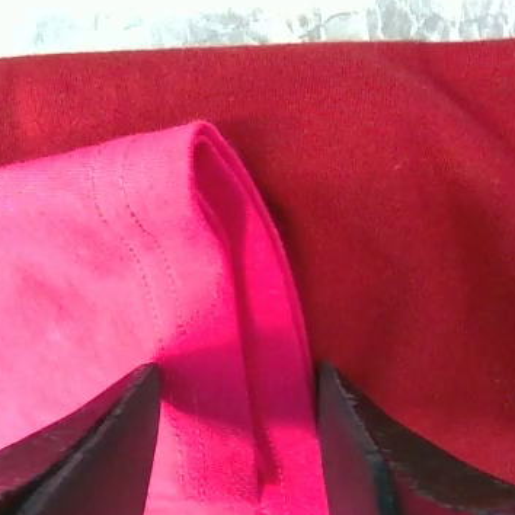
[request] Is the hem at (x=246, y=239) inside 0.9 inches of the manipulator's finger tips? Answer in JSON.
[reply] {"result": false}
